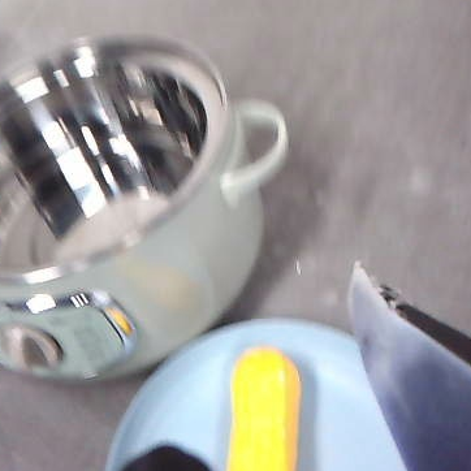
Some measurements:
* **in-plane offset from the tool axis to the yellow corn (cm; use signs: + is right and down):** [+7, +16]
* **EE vertical move in image to aim at the plate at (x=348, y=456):** down
* **forward distance from fingertips along the tool axis to the plate (cm):** 14
* **lateral correction for the plate:** right
* **gripper approach offset of the yellow corn (cm):** 17
